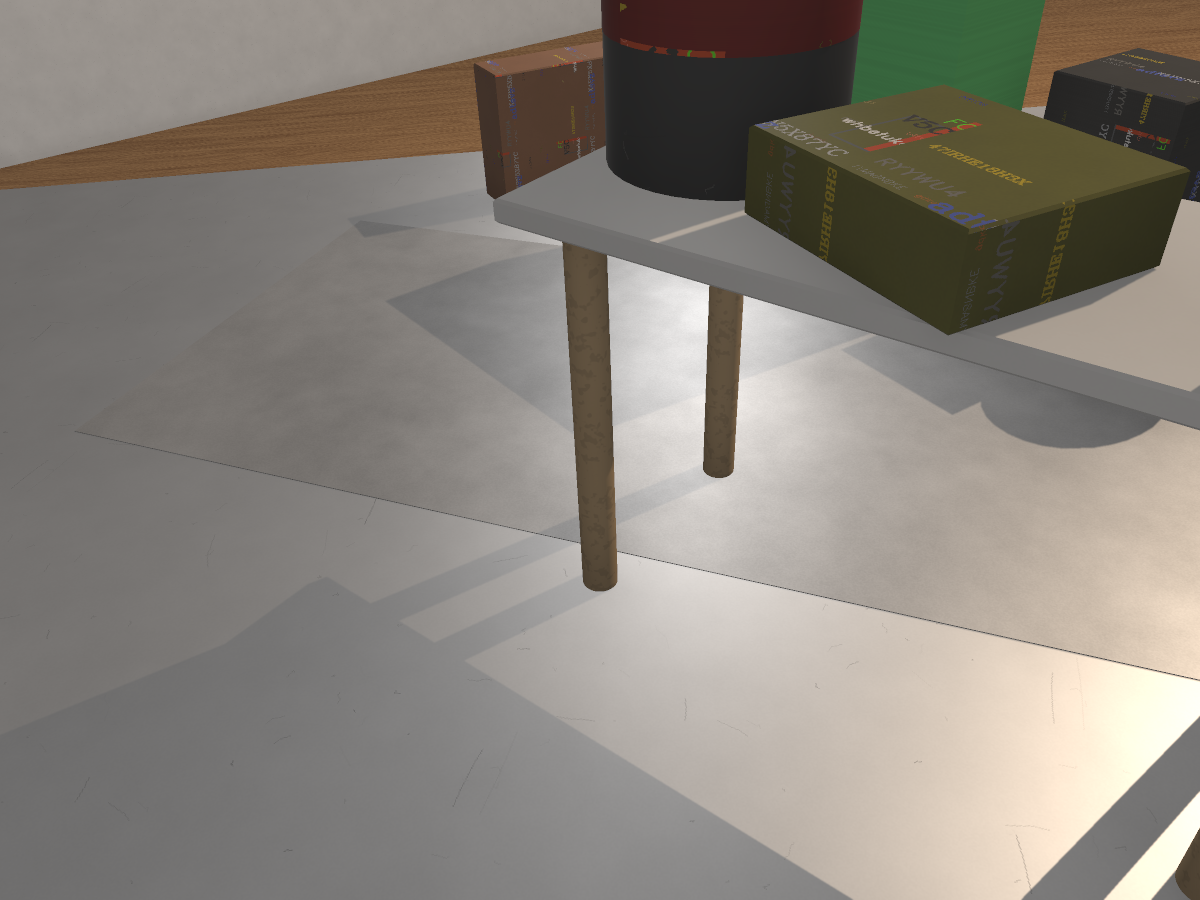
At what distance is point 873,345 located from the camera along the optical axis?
0.510 meters

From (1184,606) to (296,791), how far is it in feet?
1.026

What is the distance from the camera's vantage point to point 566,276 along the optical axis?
0.978ft

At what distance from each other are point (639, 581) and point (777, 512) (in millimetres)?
69

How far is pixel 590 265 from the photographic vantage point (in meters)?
0.292

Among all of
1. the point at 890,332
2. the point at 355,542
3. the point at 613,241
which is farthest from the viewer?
the point at 355,542

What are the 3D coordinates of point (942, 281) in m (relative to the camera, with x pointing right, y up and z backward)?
(0.075, 0.037, -0.216)

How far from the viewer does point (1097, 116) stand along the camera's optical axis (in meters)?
0.473

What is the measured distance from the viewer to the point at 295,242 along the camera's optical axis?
641 mm

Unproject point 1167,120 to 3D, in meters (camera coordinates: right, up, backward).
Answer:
(0.257, 0.149, -0.446)

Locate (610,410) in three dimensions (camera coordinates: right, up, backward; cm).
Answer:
(0.3, 1.3, -32.7)

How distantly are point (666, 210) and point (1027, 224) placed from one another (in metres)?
0.104

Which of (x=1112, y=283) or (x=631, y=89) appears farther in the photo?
(x=631, y=89)

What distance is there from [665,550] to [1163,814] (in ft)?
0.604

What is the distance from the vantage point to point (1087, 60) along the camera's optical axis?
3026 millimetres

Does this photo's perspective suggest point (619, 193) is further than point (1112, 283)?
Yes

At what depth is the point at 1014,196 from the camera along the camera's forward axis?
21.8 centimetres

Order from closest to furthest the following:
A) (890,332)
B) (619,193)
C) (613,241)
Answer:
(890,332) < (613,241) < (619,193)

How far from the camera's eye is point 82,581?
0.386 m

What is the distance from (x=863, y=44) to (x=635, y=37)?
26.3 cm

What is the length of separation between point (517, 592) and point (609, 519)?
0.050m

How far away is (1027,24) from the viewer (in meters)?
0.476
